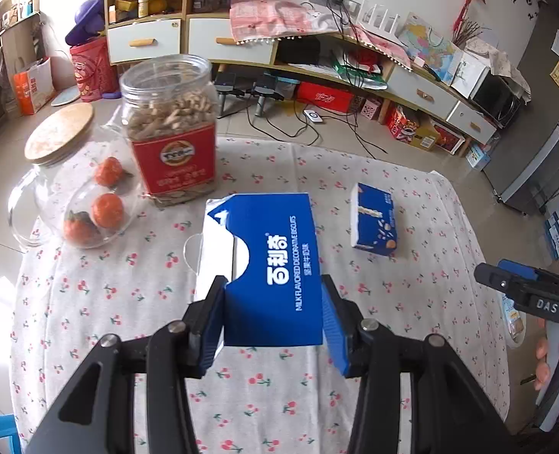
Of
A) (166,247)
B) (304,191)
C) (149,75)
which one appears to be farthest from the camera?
(304,191)

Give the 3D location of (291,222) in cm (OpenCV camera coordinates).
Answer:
(0.6, -0.2, 12.4)

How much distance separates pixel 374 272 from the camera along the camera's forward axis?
0.873 feet

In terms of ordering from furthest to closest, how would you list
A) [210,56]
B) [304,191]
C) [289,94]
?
[289,94], [210,56], [304,191]

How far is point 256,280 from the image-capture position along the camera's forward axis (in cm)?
10.7

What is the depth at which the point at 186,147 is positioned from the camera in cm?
19.6

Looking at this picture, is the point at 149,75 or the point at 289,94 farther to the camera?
the point at 289,94

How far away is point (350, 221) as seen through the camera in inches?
11.62

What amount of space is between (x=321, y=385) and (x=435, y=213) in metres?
0.334

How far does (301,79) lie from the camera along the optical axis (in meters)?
0.945

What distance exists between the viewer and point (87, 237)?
0.192 m

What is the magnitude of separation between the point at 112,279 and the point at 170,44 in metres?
0.981

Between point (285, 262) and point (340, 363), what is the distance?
0.056m

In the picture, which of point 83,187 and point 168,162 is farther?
point 83,187

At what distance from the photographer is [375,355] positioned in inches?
2.36

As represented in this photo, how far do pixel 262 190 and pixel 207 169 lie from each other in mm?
76

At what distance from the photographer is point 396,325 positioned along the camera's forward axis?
0.771ft

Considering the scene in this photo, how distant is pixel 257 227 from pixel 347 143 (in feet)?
3.097

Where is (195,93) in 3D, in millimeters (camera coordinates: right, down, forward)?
(-73, -115, 172)

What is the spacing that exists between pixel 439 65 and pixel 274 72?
0.960m

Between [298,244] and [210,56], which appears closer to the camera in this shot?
[298,244]

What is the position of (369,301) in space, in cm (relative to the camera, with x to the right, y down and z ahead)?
(10.3, 8.4, 24.6)

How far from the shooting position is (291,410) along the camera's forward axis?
0.166 m
